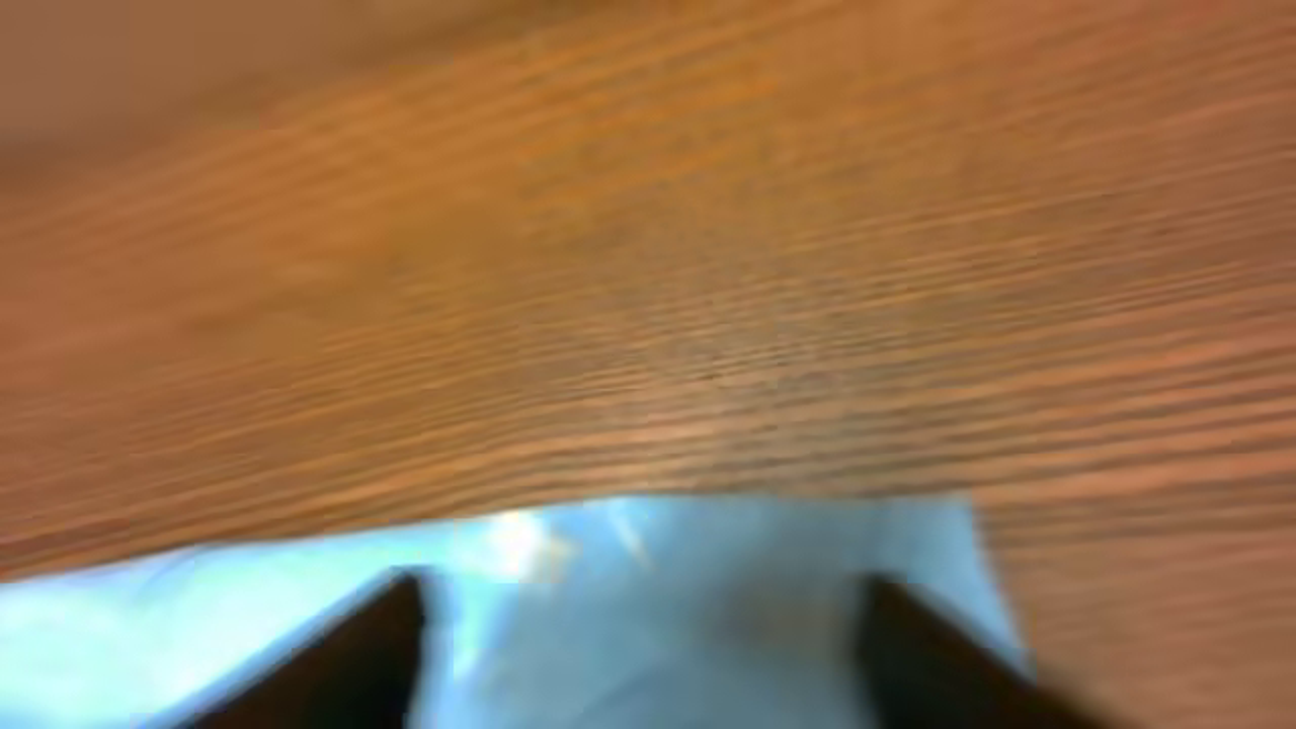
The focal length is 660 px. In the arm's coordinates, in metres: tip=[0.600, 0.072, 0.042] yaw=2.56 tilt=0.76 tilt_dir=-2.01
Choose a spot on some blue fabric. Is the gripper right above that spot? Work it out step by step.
Blue fabric: pixel (644, 610)
Where the gripper would land: (671, 595)
Error right in the picture: about -0.006 m
Error up in the picture: about -0.002 m
Picture right, in the arm's axes = (cos(yaw), sin(yaw)) = (cos(2.56), sin(2.56)) = (-0.836, 0.549)
Picture up, in the arm's axes = (-sin(yaw), cos(yaw)) = (-0.549, -0.836)
Move = error right * picture right + error up * picture up = -0.006 * (-0.836, 0.549) + (-0.002) * (-0.549, -0.836) = (0.006, -0.002) m
Target = tip + move = (0.600, 0.072) + (0.006, -0.002) = (0.606, 0.070) m
Distance to move = sqrt(0.006^2 + (-0.002)^2) = 0.006 m
Lined up (within 0.02 m)? 0.006 < 0.02, so yes
